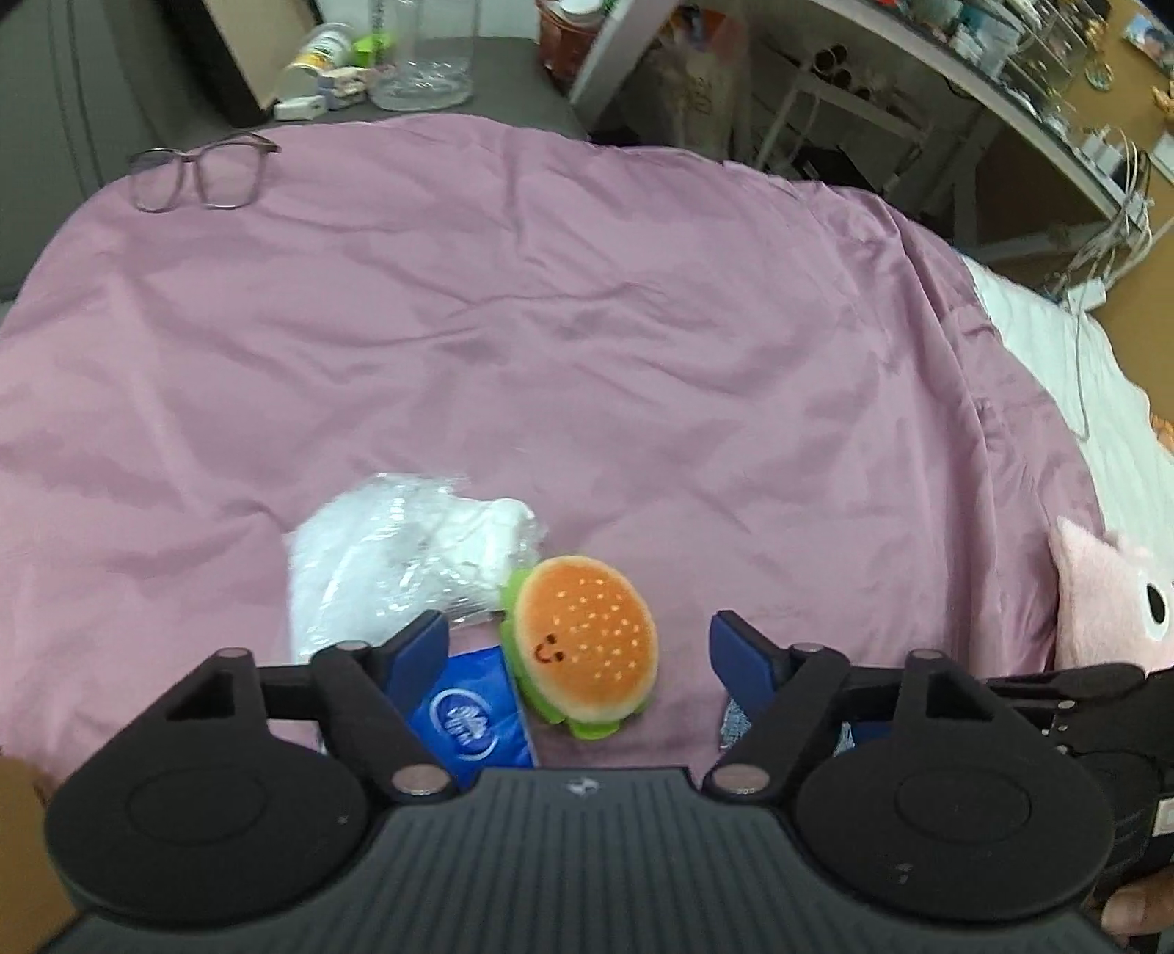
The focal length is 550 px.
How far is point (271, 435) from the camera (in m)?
0.222
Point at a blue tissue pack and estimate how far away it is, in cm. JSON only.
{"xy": [470, 723], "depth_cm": 16.4}
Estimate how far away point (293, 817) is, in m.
0.048
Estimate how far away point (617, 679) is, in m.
0.172
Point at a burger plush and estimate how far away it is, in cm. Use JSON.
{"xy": [580, 647], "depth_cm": 17.1}
